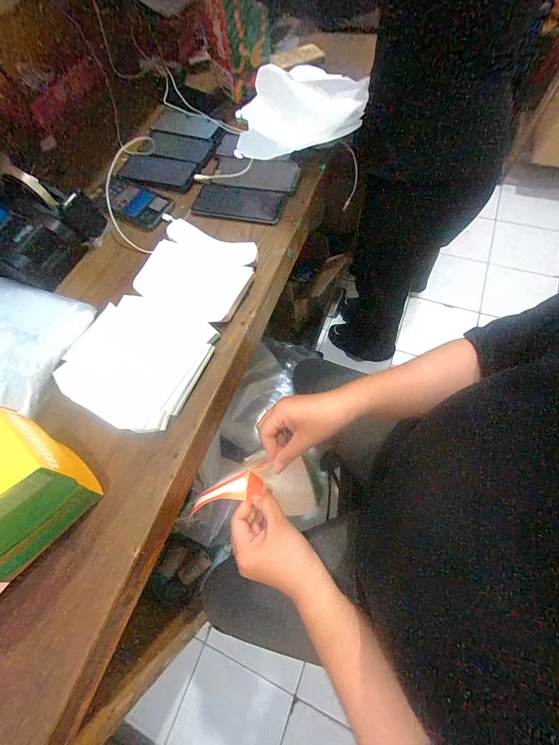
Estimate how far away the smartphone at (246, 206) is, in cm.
56.4
